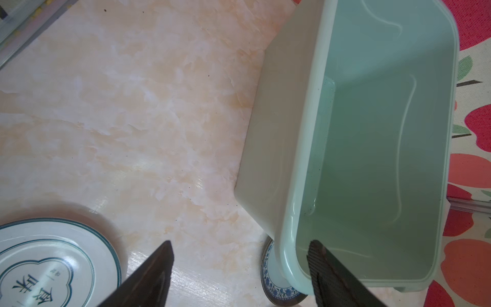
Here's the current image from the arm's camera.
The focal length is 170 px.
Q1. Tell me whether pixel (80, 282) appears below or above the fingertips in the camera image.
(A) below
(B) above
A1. (A) below

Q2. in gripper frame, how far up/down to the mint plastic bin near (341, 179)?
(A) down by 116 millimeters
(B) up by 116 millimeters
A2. (A) down by 116 millimeters

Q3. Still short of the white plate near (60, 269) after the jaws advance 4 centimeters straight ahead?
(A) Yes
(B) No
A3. (A) Yes

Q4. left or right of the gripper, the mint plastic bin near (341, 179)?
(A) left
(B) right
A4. (B) right

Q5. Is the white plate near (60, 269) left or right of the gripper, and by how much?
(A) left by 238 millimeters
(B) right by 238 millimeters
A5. (A) left by 238 millimeters

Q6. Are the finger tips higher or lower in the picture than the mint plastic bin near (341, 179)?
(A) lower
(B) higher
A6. (A) lower

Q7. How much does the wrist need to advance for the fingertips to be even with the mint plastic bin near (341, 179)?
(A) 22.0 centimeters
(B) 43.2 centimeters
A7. (A) 22.0 centimeters

